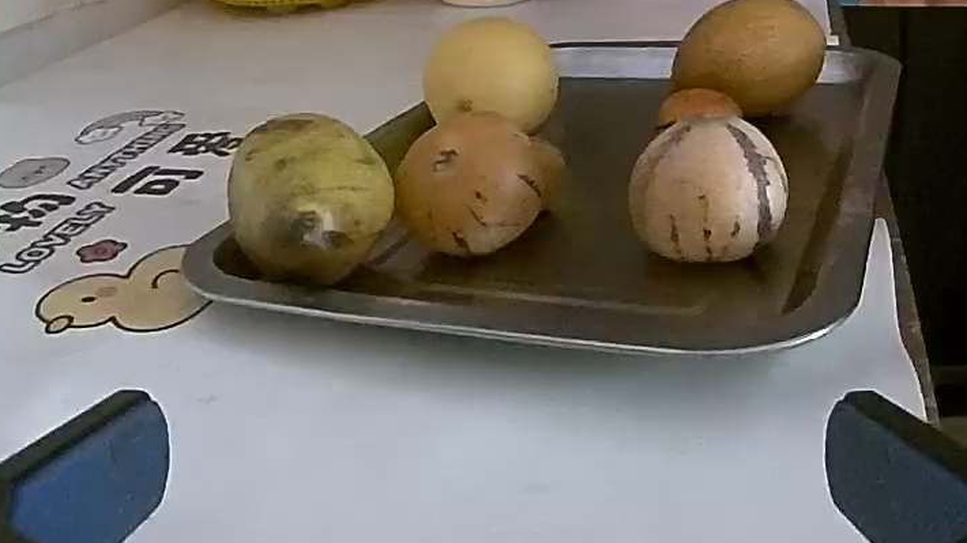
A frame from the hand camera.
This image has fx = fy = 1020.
Q1. Suppose someone mistakenly exchanged the positions of the yellow round fruit seen at (x=490, y=71) and the olive-brown oval fruit seen at (x=751, y=53). Would the yellow round fruit seen at (x=490, y=71) end up on the left or right of the olive-brown oval fruit seen at (x=751, y=53) from this camera's view? Return JSON.
A1. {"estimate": "right"}

Q2. Which direction would be a mistaken instruction for sliding from the yellow round fruit seen at (x=490, y=71) over to the pale striped fruit seen at (x=708, y=191) in this image, right or left? Return JSON.
A2. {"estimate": "left"}

Q3. Supposing the image were spun a quarter turn four times, would the brownish round fruit seen at (x=471, y=183) lie to the left or right of the large yellow-green fruit seen at (x=311, y=196)? Return JSON.
A3. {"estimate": "right"}

Q4. Tapping the brownish round fruit seen at (x=471, y=183) on its left side as the camera sees it: will that move the brownish round fruit seen at (x=471, y=183) away from the olive-brown oval fruit seen at (x=751, y=53)? Return JSON.
A4. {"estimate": "no"}

